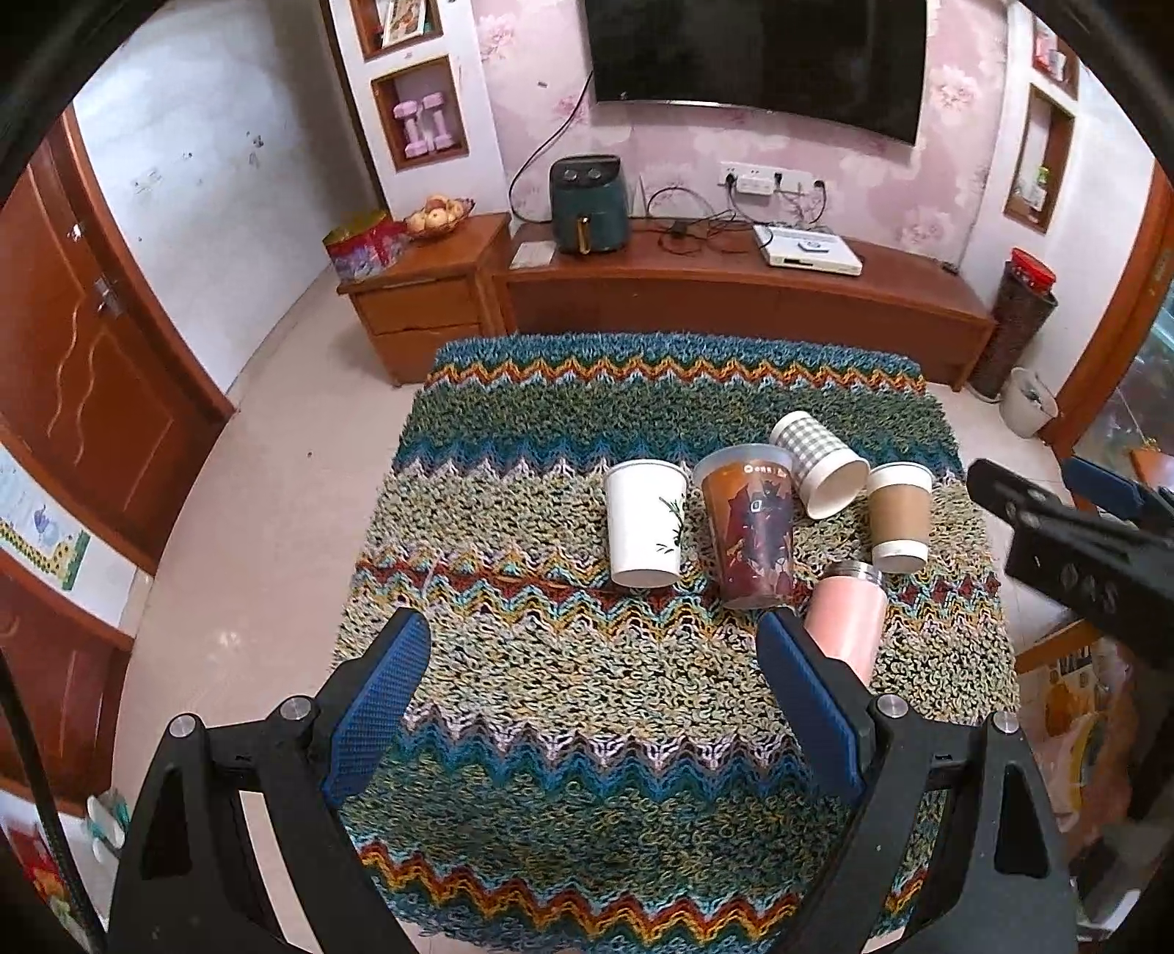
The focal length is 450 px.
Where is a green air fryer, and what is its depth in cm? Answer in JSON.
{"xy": [588, 197], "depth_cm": 107.2}
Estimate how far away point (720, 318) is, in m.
1.271
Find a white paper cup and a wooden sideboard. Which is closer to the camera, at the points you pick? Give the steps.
White paper cup: pixel (646, 492), depth ≈ 33.9 cm
Wooden sideboard: pixel (907, 306), depth ≈ 108.4 cm
Depths: 33.9 < 108.4
Closer to the camera: white paper cup
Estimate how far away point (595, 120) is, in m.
1.094
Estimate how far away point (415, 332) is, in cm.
131.9
